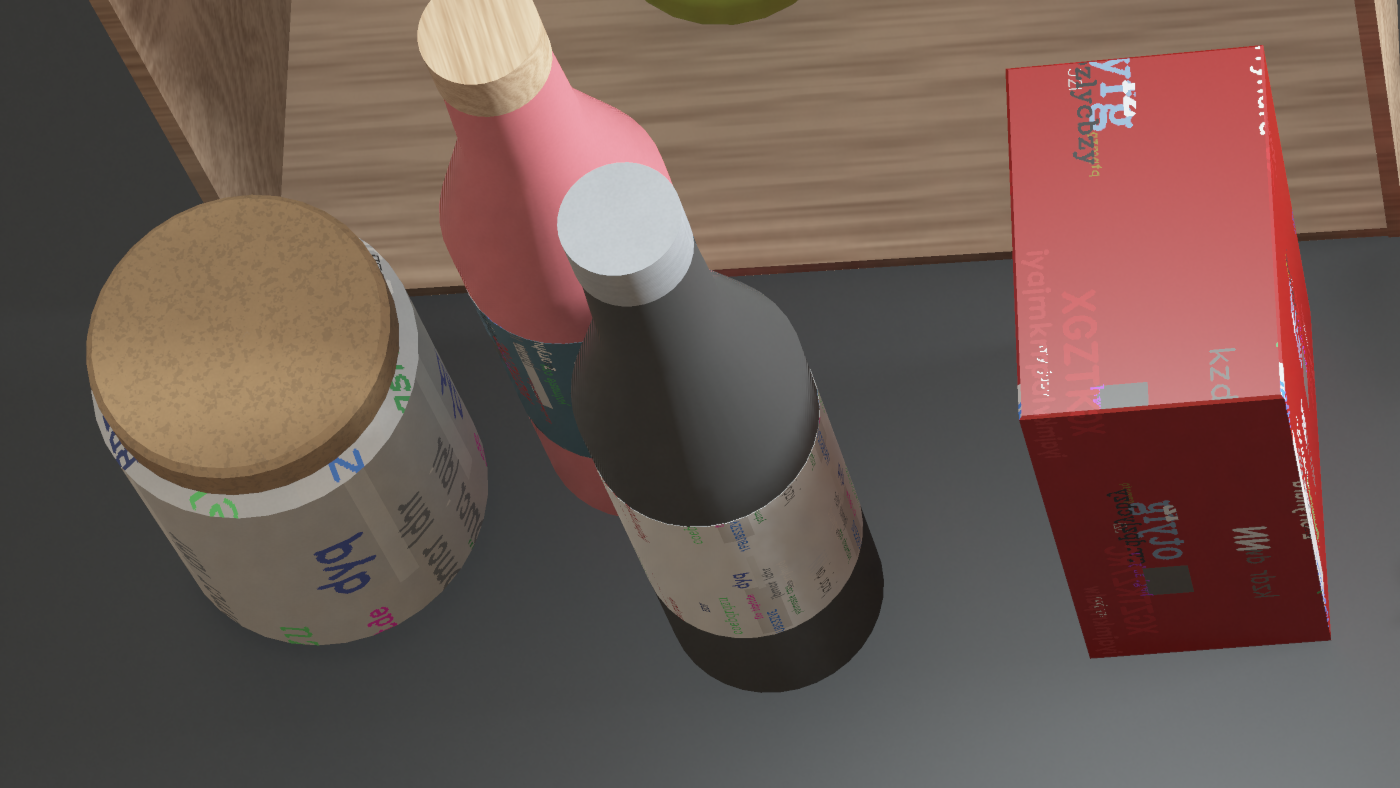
- Estimate the distance from the camera to the jar located at (286, 419). Tell me briefly.
- Somewhere near 146 cm.
- What's the distance to the surface at (357, 599) from the camera position? Tell me briefly.
- About 153 cm from the camera.
- Distance of the surface at (1057, 573) from the lens? Answer in a sentence.
- It's about 153 cm away.
- how far apart the surface at (519, 169) and the jar located at (286, 419)
Tell me briefly.
- approx 11 cm
- How far from the camera would you say the bottle located at (714, 445) is? Tell me briefly.
- Roughly 139 cm.
